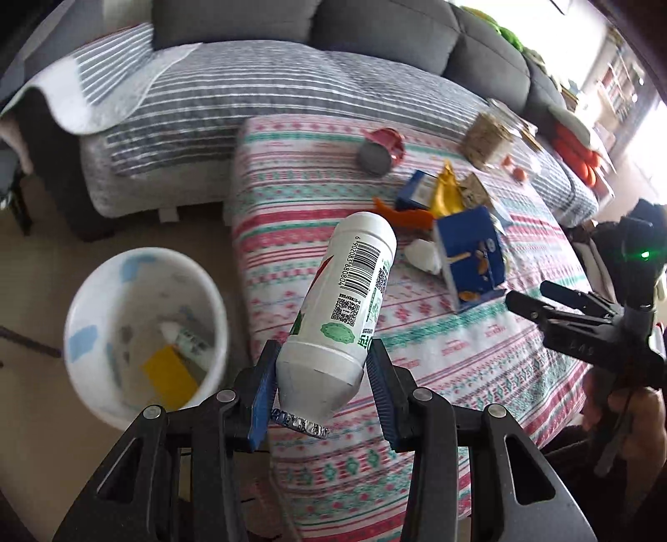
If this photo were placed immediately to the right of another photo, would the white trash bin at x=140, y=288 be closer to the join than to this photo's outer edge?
yes
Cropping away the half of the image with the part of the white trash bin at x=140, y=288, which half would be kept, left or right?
right
